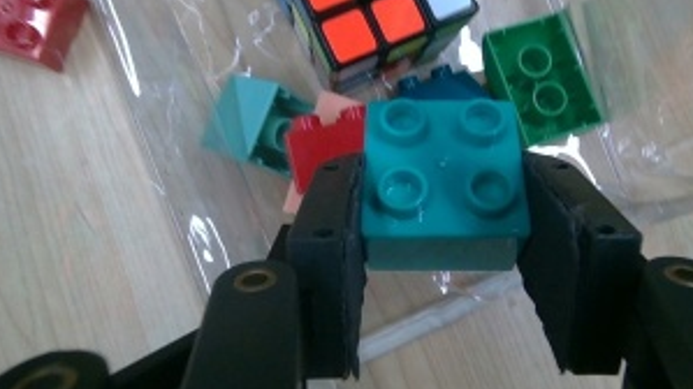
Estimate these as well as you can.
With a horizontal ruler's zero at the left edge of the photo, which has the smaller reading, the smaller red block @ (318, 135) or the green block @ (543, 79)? The smaller red block.
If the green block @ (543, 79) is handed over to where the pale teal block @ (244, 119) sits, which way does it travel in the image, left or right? Left.
